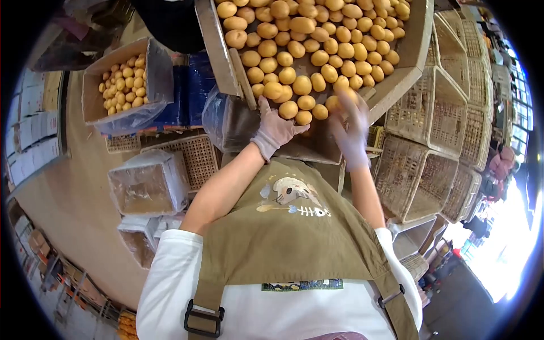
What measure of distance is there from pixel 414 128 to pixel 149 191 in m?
1.393

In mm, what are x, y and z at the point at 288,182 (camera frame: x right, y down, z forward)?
(26, 19, 285)

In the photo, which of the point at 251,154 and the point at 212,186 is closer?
the point at 212,186

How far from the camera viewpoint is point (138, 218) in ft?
2.676

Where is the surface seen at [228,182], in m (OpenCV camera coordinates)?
(-0.087, 0.024, 0.342)

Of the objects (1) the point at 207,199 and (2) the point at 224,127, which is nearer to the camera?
(1) the point at 207,199

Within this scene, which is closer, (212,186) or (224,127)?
(212,186)

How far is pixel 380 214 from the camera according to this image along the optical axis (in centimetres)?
33.7

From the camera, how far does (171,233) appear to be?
22.3cm

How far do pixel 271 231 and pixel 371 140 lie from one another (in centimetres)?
86.0

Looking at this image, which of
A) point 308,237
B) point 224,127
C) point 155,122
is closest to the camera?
point 308,237

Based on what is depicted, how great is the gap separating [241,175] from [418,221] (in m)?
0.939

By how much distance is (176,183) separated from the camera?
0.785m

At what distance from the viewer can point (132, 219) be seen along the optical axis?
80.1 centimetres

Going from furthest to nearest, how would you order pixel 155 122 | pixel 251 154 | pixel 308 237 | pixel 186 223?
1. pixel 155 122
2. pixel 251 154
3. pixel 186 223
4. pixel 308 237

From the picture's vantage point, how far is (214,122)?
1.729 feet

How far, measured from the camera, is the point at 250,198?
1.154ft

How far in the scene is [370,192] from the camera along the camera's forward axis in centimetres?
33.9

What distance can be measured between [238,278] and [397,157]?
0.841m

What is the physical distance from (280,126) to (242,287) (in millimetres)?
348

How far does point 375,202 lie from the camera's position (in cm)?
33.8

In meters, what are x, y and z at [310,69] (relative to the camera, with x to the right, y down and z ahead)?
(0.104, -0.276, 0.416)

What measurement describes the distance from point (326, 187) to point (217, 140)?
14.66 inches
